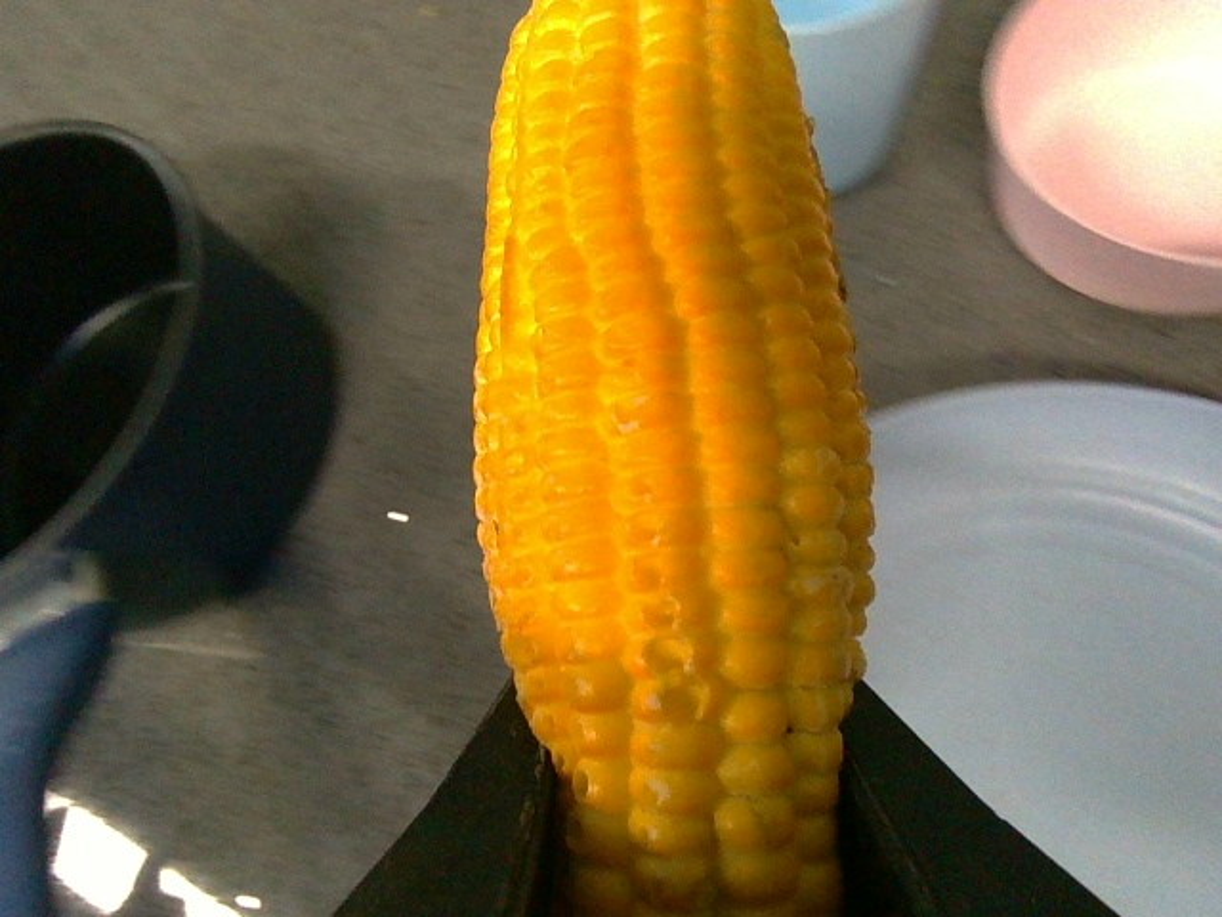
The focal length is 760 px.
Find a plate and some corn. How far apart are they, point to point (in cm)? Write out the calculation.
Plate: pixel (1045, 631), depth ≈ 21.2 cm
Corn: pixel (676, 520), depth ≈ 7.0 cm
Gap in the image plane ≈ 12.3 cm
Depth gap = 21.2 - 7.0 = 14.2 cm
Distance = √(gap in the image plane² + depth gap²) = √(12.3² + 14.2²) = 18.8 cm
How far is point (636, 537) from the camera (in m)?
0.070
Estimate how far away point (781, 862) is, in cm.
6.7
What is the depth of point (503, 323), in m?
0.084
